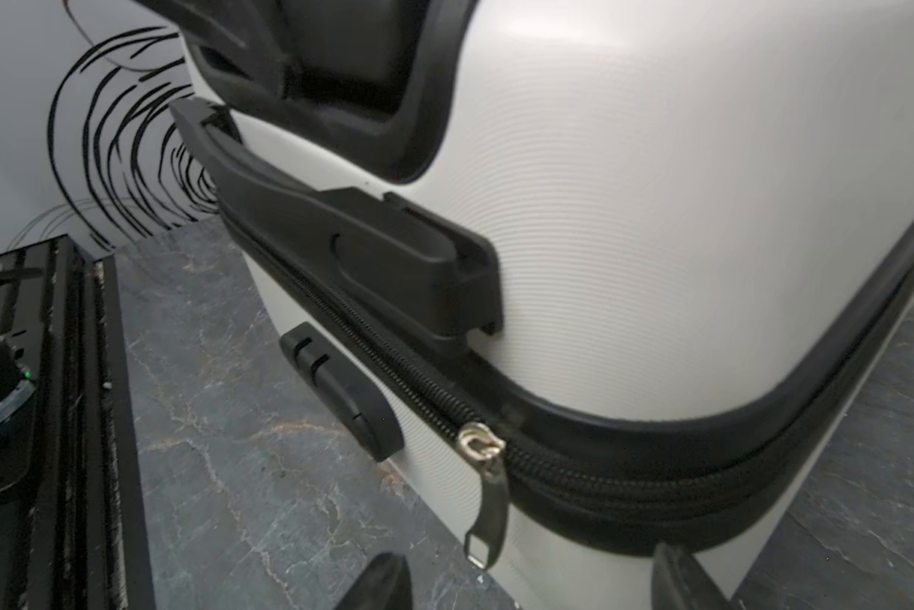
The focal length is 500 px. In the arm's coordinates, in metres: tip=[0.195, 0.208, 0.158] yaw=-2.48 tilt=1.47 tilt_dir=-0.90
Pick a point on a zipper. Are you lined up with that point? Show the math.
Zipper: at (643, 488)
Spot straight below the gripper: below the picture
Gap right in the picture ≈ 0.024 m
Gap up in the picture ≈ 0.022 m
Picture right, in the arm's axes = (cos(yaw), sin(yaw)) = (cos(-2.48), sin(-2.48)) = (-0.789, -0.614)
Picture up, in the arm's axes = (-sin(yaw), cos(yaw)) = (0.614, -0.789)
Move = gap right × picture right + gap up × picture up = 0.024 × (-0.789, -0.614) + 0.022 × (0.614, -0.789) = (-0.005, -0.032) m
Goal = tip + move = (0.195, 0.208) + (-0.005, -0.032) = (0.190, 0.176) m
Length of the move = √((-0.005)² + (-0.032)²) = 0.032 m
Lined up (within 0.02 m)? 0.032 ≥ 0.02, so no
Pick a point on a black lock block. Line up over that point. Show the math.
Black lock block: at (340, 394)
Spot straight below the gripper: below the picture
Gap right in the picture ≈ -0.077 m
Gap up in the picture ≈ 0.087 m
Picture right, in the arm's axes = (cos(yaw), sin(yaw)) = (cos(-2.48), sin(-2.48)) = (-0.789, -0.614)
Picture up, in the arm's axes = (-sin(yaw), cos(yaw)) = (0.614, -0.789)
Move = gap right × picture right + gap up × picture up = -0.077 × (-0.789, -0.614) + 0.087 × (0.614, -0.789) = (0.114, -0.021) m
Goal = tip + move = (0.195, 0.208) + (0.114, -0.021) = (0.309, 0.187) m
Length of the move = √(0.114² + (-0.021)²) = 0.116 m
Lined up before moving (within 0.02 m)? 0.116 ≥ 0.02, so no
